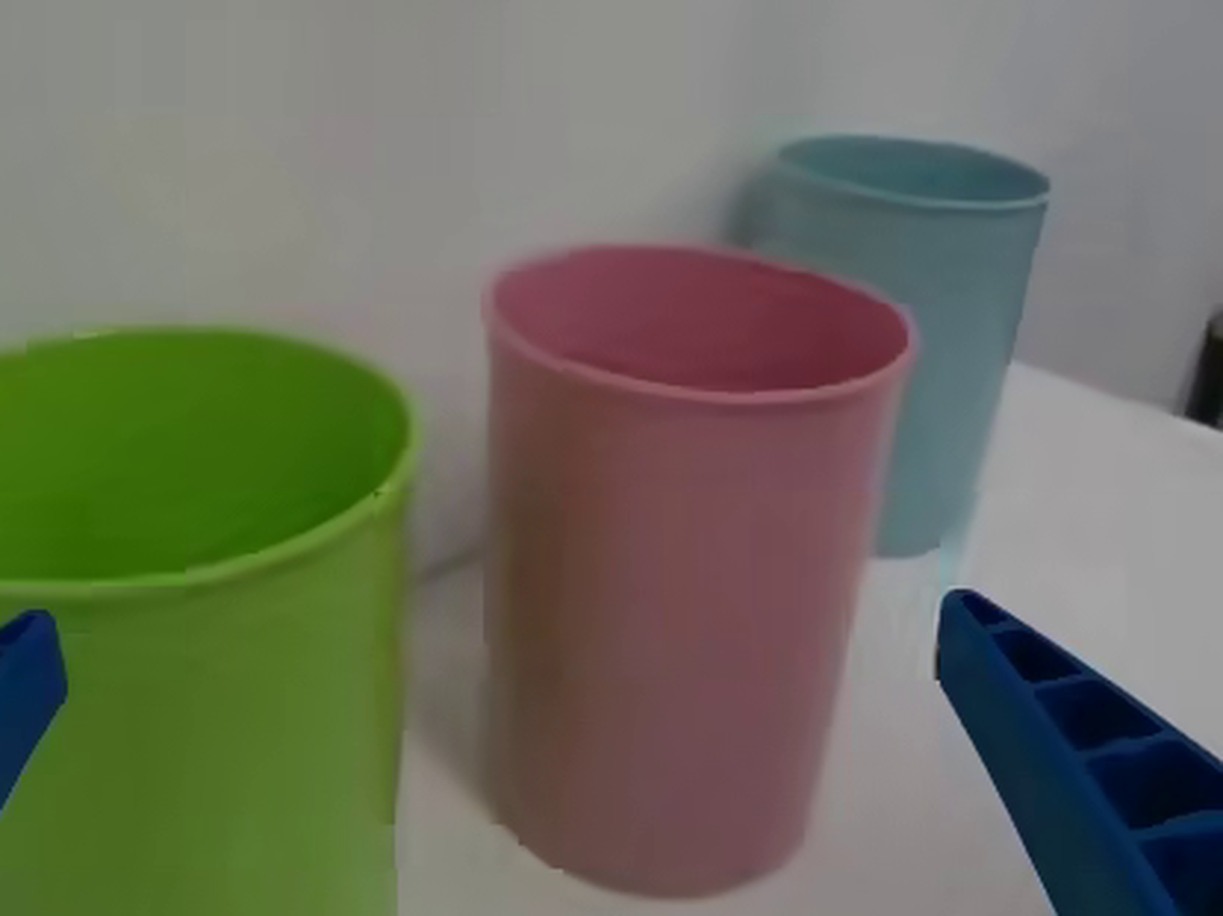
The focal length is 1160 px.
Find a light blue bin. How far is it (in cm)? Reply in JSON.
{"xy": [929, 272], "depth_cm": 63.4}
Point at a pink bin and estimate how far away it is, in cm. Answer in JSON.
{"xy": [682, 628], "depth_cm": 40.9}
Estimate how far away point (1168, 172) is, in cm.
120.0
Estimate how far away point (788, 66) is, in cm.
73.0
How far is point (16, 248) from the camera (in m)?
0.446
